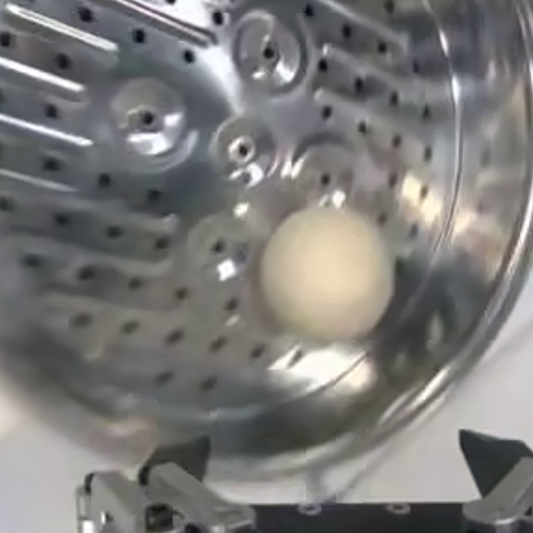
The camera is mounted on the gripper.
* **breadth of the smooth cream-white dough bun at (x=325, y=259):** 72 millimetres
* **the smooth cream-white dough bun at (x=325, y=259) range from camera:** 323 millimetres
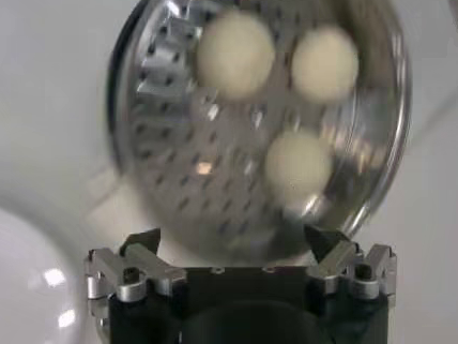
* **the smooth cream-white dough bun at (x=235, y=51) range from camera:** 315 millimetres
